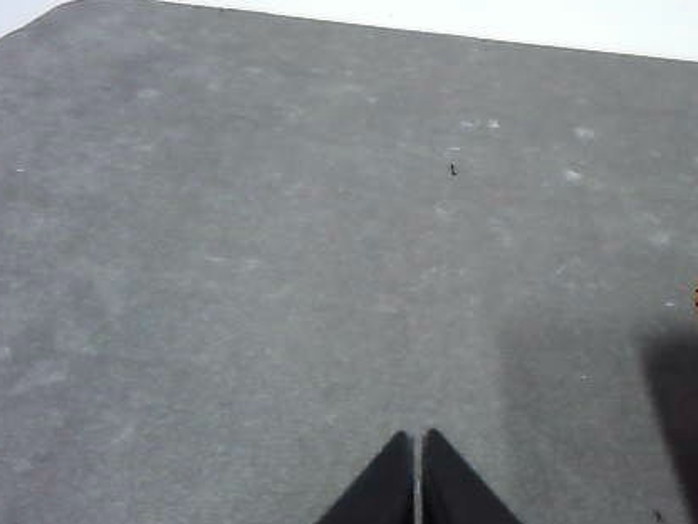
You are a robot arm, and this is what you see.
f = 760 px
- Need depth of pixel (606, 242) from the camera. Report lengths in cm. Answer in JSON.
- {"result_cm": 41.9}
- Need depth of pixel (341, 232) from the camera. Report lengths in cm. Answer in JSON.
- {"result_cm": 41.2}
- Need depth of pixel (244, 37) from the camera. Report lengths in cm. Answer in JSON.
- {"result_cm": 67.8}
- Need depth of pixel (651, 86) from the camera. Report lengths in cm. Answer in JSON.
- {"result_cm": 64.8}
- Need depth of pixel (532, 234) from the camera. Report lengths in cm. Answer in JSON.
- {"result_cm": 42.2}
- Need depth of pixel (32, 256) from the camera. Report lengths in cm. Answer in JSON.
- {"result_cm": 37.7}
